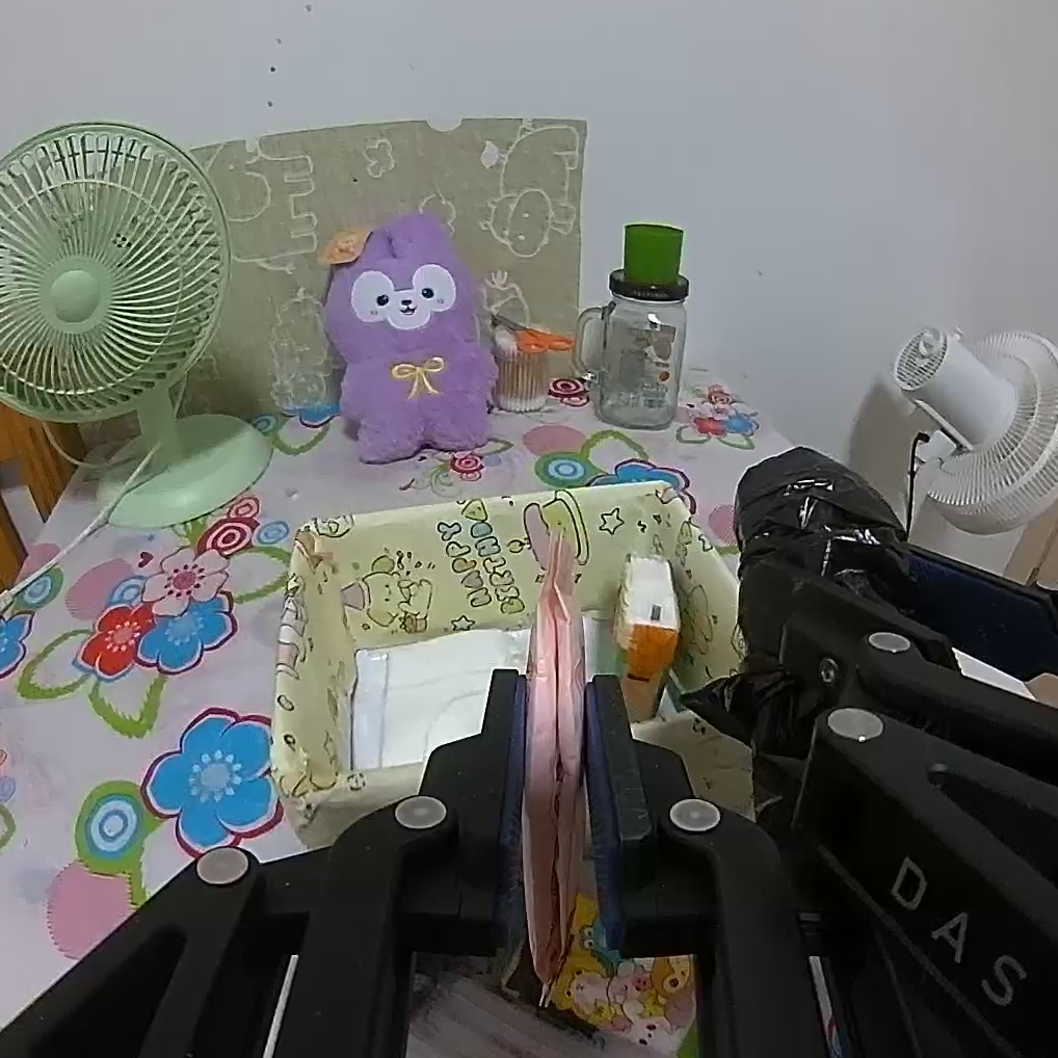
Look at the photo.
Operator: If the purple plush near (403, 306) were perfectly sharp in this shot, would any blur on the pink tissue pack near (553, 803) come from it being behind the focus or in front of the focus?
Options: in front of the focus | behind the focus
Robot: in front of the focus
Operator: After rotating the image 180 degrees, would the purple plush near (403, 306) be shown lower than the pink tissue pack near (553, 803)?
Options: no | yes
Robot: yes
Operator: Suppose the photo is turned upside down. Does the pink tissue pack near (553, 803) end up nearer the bottom than the purple plush near (403, 306)?
Options: yes | no
Robot: no
